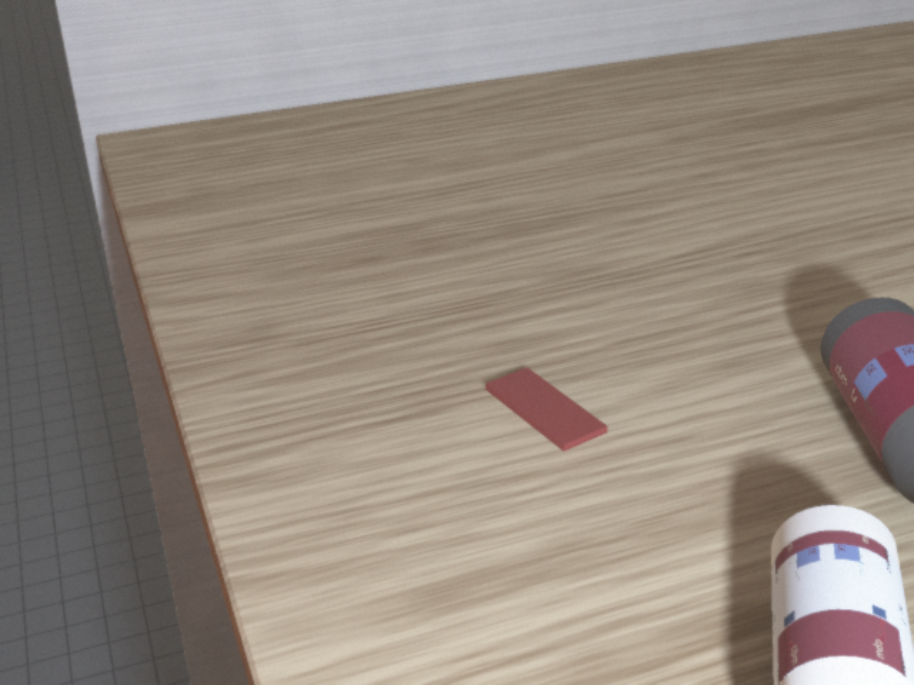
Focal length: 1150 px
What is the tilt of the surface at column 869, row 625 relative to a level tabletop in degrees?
12°
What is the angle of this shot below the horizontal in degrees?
31°
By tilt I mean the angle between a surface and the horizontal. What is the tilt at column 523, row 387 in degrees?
0°
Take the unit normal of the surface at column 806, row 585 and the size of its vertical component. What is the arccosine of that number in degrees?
38°
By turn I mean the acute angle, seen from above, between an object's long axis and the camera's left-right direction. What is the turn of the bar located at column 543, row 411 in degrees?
57°
